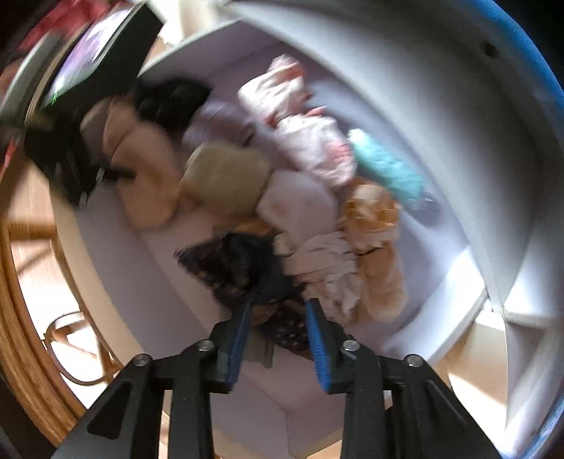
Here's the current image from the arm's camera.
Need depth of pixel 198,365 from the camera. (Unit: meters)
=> about 0.065 m
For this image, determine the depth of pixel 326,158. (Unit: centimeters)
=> about 20.3 cm
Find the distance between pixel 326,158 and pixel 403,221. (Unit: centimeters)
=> about 13.6 cm
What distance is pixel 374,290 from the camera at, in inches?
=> about 8.1 in
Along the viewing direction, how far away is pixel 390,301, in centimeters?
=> about 20.3 cm
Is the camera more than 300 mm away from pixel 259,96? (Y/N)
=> N
